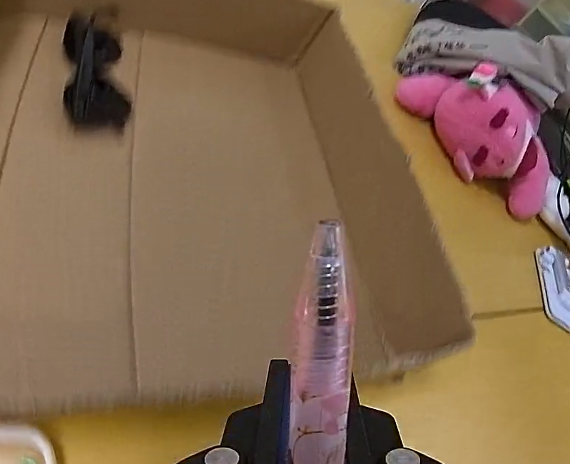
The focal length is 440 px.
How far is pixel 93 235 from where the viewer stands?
0.249 m

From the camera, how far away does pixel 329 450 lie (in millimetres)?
74

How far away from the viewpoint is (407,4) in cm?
91.2

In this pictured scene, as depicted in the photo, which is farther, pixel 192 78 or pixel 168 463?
pixel 192 78

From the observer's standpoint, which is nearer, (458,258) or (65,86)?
(65,86)

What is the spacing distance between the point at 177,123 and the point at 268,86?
124mm

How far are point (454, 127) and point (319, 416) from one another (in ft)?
1.612

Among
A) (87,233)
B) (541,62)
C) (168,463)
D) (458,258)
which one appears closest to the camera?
(168,463)

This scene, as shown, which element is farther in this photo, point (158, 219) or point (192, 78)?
point (192, 78)

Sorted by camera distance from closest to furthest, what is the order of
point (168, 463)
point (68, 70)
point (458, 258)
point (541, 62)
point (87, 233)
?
point (168, 463) < point (87, 233) < point (68, 70) < point (458, 258) < point (541, 62)

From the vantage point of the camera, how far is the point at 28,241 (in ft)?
0.738

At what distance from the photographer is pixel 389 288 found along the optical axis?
1.003ft

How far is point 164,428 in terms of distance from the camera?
8.29 inches

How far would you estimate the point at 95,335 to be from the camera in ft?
0.712

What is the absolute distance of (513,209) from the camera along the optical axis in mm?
523

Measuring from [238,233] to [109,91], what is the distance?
0.499 feet

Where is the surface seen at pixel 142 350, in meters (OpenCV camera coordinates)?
(-0.078, 0.063, 0.223)

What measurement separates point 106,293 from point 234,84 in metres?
0.240

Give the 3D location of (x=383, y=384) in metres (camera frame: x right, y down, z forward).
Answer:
(0.069, 0.107, 0.292)

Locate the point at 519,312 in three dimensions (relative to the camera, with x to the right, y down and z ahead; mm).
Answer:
(253, 85, 421)

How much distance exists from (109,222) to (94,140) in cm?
6.9

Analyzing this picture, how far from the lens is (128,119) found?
310 millimetres

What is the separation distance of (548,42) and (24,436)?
72.9 centimetres
